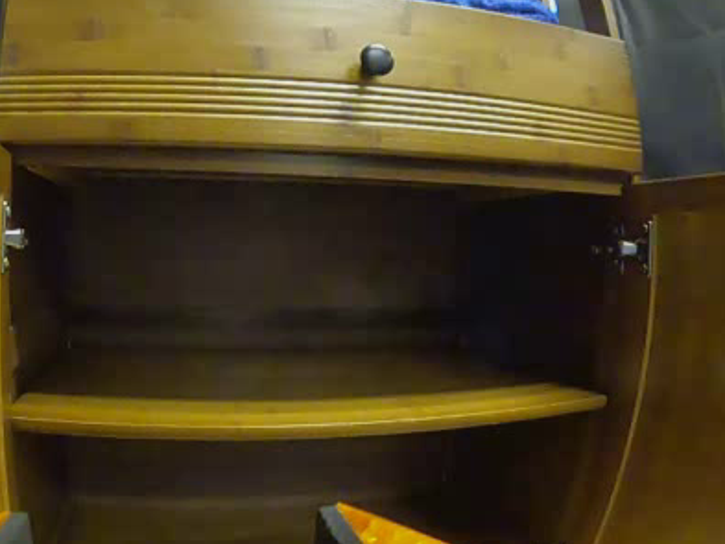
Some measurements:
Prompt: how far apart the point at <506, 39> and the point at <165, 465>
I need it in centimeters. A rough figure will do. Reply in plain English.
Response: Roughly 73 cm in a straight line.

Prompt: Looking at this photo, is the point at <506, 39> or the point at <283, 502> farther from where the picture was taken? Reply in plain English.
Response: The point at <283, 502>, I'd say.

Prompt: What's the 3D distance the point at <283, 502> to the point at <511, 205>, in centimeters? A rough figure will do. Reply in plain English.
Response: roughly 57 cm

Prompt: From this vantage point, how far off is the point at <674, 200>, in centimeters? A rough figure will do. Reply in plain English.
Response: The camera is 47 cm from the point at <674, 200>.

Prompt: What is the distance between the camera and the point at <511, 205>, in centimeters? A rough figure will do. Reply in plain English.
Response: The camera is 73 cm from the point at <511, 205>.

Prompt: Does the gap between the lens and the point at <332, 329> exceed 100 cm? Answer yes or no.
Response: no

